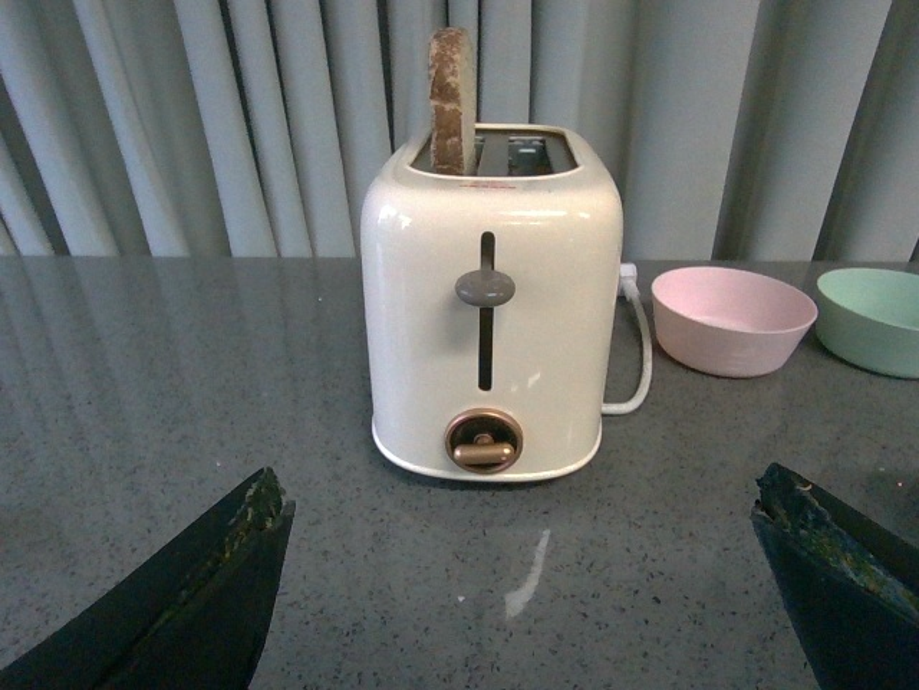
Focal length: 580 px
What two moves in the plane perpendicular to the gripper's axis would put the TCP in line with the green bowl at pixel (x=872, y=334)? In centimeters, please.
28 centimeters to the right, then 12 centimeters down
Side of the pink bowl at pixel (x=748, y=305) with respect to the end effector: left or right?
right
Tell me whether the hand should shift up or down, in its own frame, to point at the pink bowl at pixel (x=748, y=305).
down
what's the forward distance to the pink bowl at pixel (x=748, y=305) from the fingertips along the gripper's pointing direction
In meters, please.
0.35 meters
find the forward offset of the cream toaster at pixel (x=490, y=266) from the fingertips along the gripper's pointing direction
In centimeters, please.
15 centimeters
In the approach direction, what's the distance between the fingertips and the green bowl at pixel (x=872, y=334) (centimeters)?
28 centimeters
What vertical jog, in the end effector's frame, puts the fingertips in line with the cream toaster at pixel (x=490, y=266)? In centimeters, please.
2 centimeters down
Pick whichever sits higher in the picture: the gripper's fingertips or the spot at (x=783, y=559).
the gripper's fingertips
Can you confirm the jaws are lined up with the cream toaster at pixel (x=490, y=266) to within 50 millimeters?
yep
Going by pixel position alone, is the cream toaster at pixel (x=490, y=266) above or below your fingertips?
above
